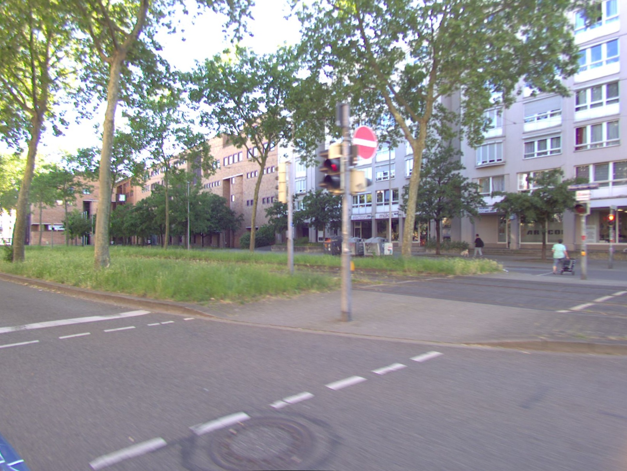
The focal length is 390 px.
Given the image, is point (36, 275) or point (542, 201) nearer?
point (36, 275)

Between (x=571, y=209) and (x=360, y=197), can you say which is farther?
(x=360, y=197)

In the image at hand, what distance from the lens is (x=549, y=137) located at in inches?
1183

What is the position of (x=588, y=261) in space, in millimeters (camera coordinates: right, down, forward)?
(17735, 1610, 26242)

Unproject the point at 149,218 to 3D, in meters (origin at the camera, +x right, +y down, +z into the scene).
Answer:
(-23.40, -2.29, 54.79)

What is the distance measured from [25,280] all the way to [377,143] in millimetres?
13022

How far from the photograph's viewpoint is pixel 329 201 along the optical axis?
131 feet

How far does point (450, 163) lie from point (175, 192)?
1369 inches

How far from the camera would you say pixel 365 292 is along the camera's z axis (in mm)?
9909

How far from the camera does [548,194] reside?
24234 millimetres

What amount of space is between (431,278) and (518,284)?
9.53 feet

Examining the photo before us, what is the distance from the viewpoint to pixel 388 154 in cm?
4166

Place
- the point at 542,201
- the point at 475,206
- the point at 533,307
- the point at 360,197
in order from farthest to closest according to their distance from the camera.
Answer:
the point at 360,197 → the point at 475,206 → the point at 542,201 → the point at 533,307

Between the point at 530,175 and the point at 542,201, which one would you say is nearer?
the point at 542,201

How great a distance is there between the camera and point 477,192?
30922mm

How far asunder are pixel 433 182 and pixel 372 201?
13.5 metres

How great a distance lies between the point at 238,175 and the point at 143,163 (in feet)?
101

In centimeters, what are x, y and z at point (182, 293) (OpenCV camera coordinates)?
(-288, 124, 846)

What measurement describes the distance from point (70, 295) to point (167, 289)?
149 inches

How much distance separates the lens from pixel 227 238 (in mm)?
71093

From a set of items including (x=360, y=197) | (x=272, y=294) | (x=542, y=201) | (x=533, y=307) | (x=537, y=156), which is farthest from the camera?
(x=360, y=197)

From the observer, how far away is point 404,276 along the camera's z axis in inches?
562

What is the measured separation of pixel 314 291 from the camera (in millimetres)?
9814
